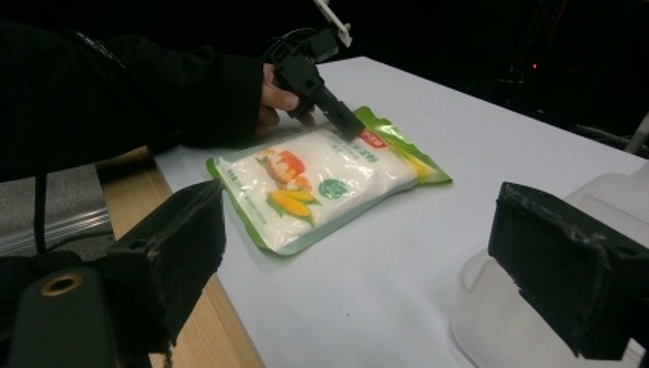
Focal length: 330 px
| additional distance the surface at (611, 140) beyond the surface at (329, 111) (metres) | 1.26 |
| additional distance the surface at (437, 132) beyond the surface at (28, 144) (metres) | 0.16 |
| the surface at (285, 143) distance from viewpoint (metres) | 0.36 |
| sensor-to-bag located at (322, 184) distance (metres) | 0.31 |
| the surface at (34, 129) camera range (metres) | 0.29 |
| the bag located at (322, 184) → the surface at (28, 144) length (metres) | 0.27 |
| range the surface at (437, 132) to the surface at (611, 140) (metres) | 1.69 |
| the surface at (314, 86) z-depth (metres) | 0.34 |
